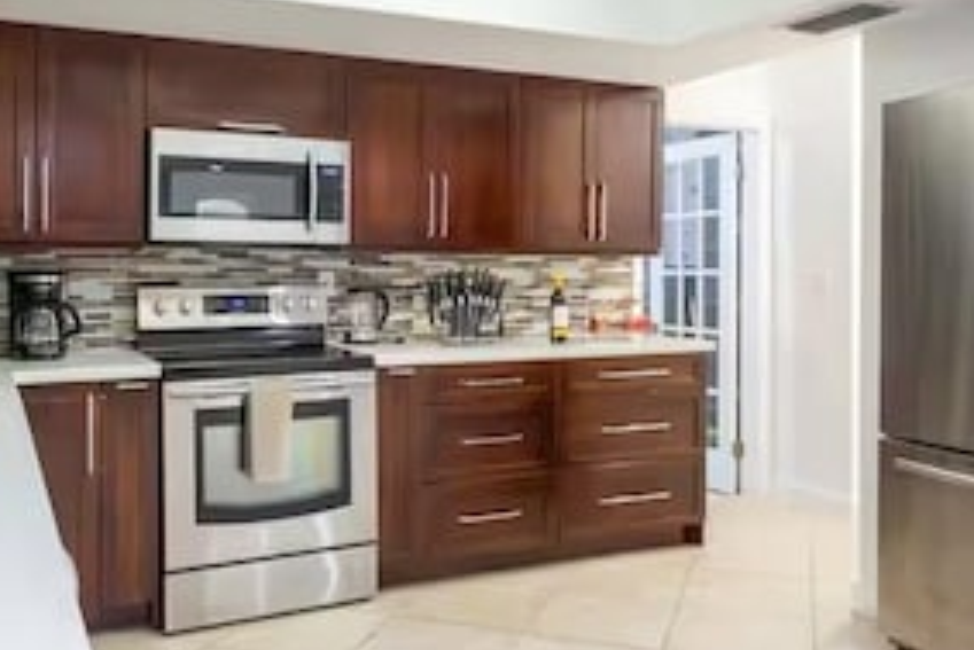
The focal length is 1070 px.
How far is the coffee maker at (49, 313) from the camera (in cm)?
366.4
